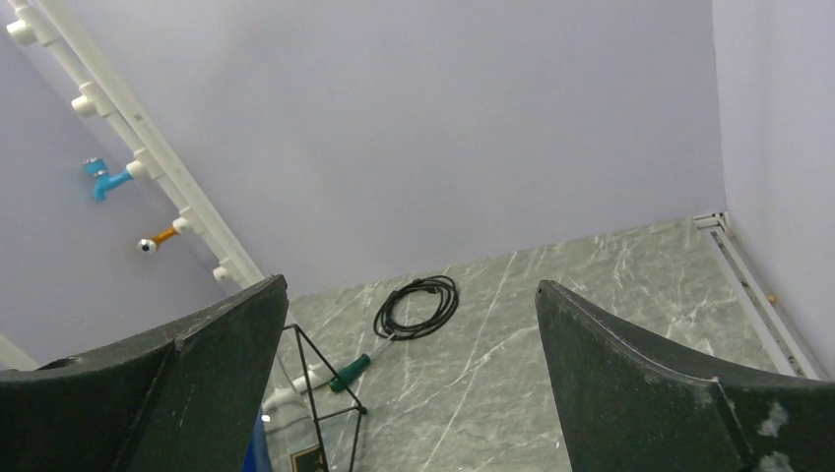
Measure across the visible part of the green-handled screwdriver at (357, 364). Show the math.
True size ≈ 15.3 cm
Endpoints: (331, 390), (392, 332)
Size in pixels = √((392 − 331)² + (390 − 332)²) = 84 px
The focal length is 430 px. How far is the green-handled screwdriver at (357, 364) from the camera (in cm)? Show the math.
Distance = focal length × true size ÷ size in pixels = 430 × 15.3 ÷ 84 = 78.3 cm
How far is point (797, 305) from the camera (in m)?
0.544
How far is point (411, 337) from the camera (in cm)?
80.3
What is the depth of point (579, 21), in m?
0.648
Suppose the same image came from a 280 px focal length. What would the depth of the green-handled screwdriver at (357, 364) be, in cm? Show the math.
Distance = focal length × true size ÷ size in pixels = 280 × 15.3 ÷ 84 = 51.0 cm
